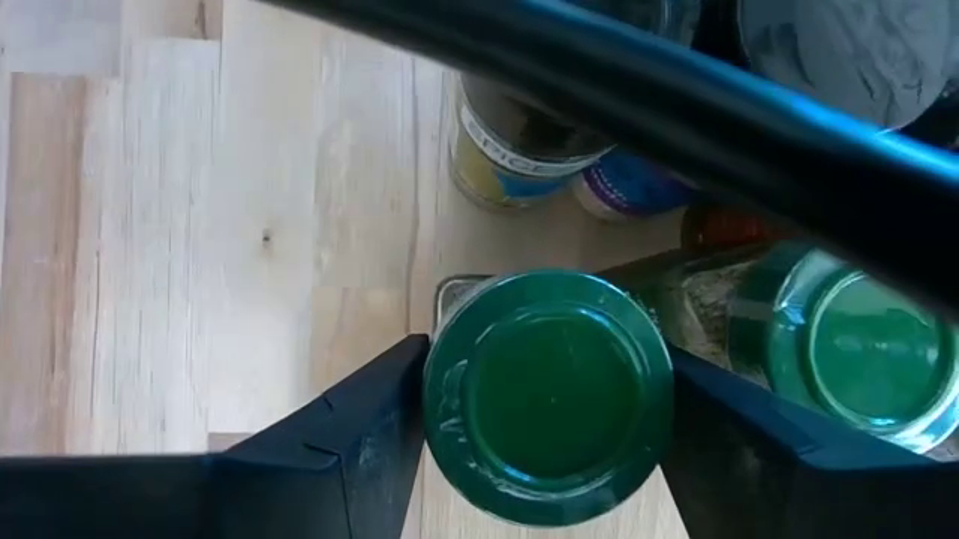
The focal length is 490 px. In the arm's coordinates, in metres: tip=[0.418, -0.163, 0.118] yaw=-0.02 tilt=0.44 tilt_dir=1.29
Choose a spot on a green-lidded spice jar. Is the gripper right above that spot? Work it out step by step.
Green-lidded spice jar: pixel (549, 393)
Spot straight below the gripper: (532, 352)
Gap right in the image ≈ -0.003 m
Gap up in the image ≈ -0.004 m
Image right, in the arm's axes = (cos(yaw), sin(yaw)) = (cos(-0.02), sin(-0.02)) = (1.000, -0.020)
Image up, in the arm's axes = (-sin(yaw), cos(yaw)) = (0.020, 1.000)
Move = gap right · image right + gap up · image up = -0.003 · (1.000, -0.020) + (-0.004) · (0.020, 1.000) = (-0.003, -0.004) m
New position = tip + move = (0.418, -0.163) + (-0.003, -0.004) = (0.415, -0.167) m
Length of the move = √((-0.003)² + (-0.004)²) = 0.005 m
Lined up (within 0.02 m)? 0.005 < 0.02, so yes
